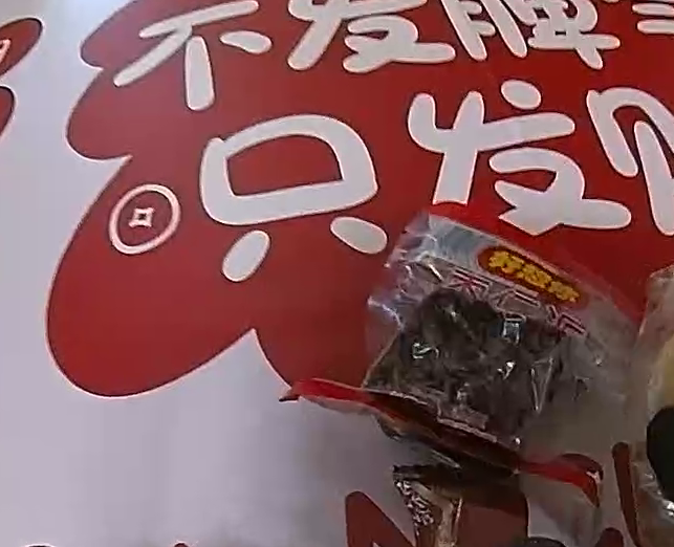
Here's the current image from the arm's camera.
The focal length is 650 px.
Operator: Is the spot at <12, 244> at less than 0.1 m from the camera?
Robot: no
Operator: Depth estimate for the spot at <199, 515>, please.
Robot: 0.151 m.
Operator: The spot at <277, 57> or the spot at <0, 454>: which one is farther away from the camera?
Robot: The spot at <277, 57> is farther.
